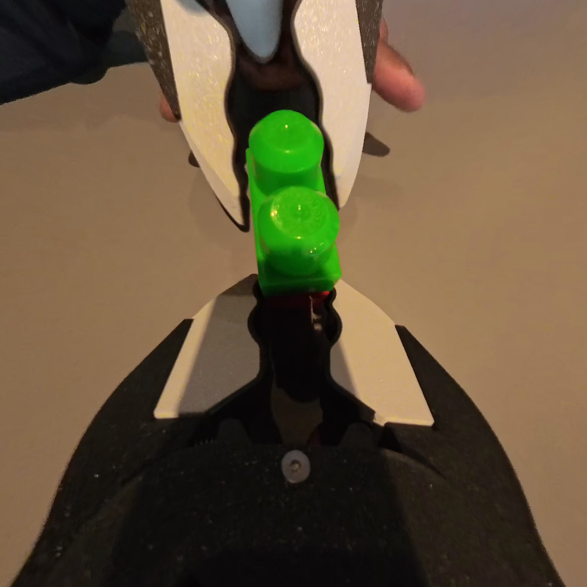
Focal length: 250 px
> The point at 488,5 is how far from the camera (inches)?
Depth: 8.1 inches.
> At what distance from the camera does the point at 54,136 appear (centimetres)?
Estimated at 18.4 centimetres.
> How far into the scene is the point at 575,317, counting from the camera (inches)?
Roughly 5.7 inches.
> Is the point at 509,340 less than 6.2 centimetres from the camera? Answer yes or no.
No
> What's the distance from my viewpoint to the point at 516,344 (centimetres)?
It's about 14.1 centimetres away.
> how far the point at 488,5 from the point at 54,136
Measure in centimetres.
roughly 36.3 centimetres
